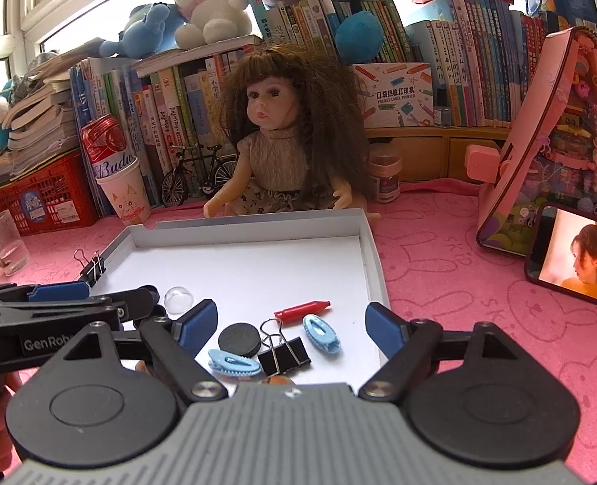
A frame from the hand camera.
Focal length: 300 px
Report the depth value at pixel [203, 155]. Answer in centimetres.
roughly 45 cm

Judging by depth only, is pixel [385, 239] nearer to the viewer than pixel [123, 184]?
yes

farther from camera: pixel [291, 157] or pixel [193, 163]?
pixel [193, 163]

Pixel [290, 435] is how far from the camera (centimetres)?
roughly 4 cm

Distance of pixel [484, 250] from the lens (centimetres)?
roughly 27 cm

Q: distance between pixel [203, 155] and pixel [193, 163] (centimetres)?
roughly 2 cm

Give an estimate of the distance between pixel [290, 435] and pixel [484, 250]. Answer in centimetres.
roughly 31 cm

